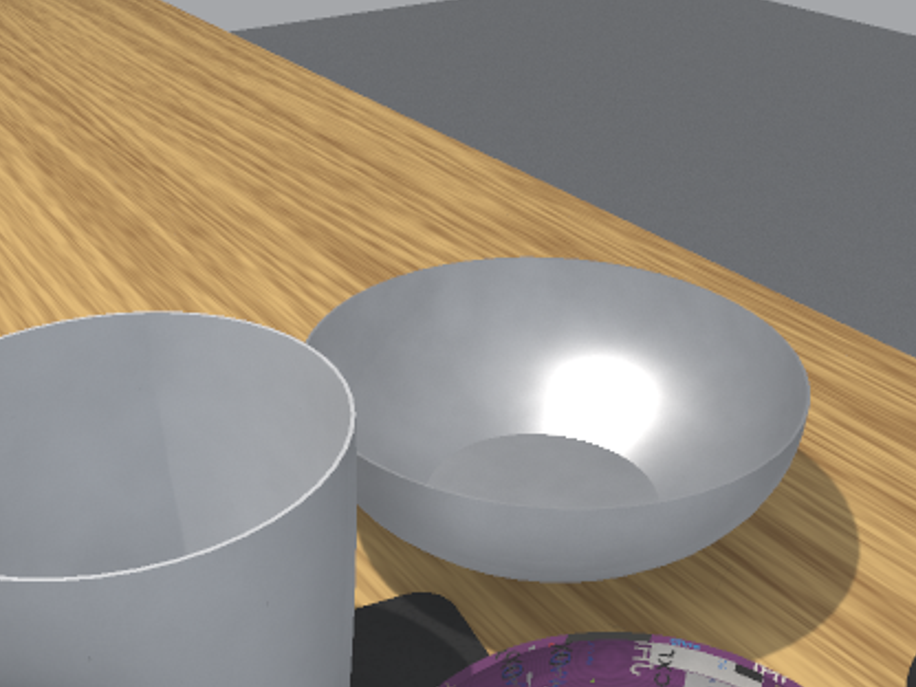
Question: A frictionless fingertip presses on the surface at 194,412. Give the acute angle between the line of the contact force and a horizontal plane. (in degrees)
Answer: 2°

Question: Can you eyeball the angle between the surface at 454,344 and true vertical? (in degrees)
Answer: 36°

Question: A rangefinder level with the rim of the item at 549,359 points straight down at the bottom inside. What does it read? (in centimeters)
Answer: 6 centimetres

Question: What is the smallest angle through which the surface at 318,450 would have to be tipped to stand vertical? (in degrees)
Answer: 2°

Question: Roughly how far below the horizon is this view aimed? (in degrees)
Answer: 28°

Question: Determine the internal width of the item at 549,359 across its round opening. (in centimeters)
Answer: 19 centimetres

